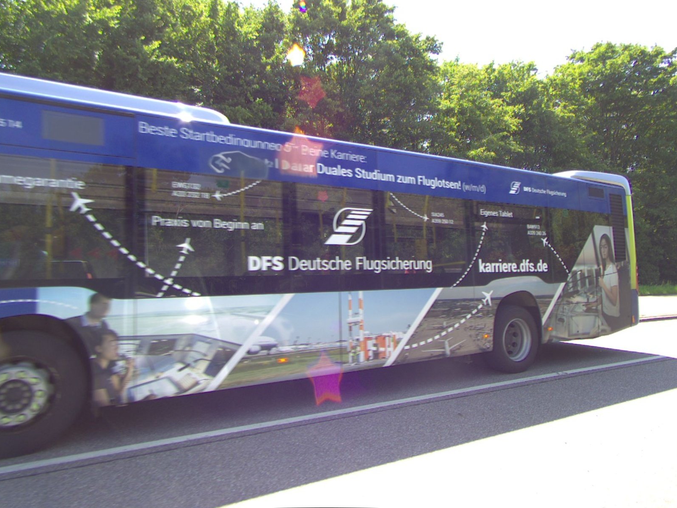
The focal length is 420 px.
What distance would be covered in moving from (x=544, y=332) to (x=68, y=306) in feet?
21.0

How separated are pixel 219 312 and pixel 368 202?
2.77 metres

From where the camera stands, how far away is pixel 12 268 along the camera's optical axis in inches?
125

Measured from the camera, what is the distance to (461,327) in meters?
5.54

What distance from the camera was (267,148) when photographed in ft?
14.3

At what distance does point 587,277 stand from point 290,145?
18.1 feet

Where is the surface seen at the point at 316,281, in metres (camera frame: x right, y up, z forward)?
(-0.24, -0.29, 4.56)

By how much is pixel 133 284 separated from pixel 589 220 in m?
8.18

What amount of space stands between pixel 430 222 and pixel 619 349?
13.1 ft

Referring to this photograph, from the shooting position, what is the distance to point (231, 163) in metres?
4.11

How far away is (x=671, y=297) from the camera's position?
61.4ft

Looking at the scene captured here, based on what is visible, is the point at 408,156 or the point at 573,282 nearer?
the point at 408,156

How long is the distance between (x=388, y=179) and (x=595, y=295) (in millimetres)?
4485

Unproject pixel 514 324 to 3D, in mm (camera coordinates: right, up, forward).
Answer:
(2546, -986, 6085)

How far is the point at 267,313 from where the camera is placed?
4.21 metres

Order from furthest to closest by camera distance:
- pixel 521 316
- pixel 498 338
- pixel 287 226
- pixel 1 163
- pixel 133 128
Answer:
pixel 521 316 > pixel 498 338 > pixel 287 226 > pixel 133 128 > pixel 1 163

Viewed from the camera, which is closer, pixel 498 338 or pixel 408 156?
pixel 408 156

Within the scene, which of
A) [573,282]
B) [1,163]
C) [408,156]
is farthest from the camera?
[573,282]

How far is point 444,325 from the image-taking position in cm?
537

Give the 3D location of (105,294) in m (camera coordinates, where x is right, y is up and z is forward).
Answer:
(-1.99, -0.34, 3.51)

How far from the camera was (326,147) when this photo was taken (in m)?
4.73

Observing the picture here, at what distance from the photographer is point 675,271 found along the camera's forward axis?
105 feet

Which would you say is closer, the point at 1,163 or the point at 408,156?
the point at 1,163
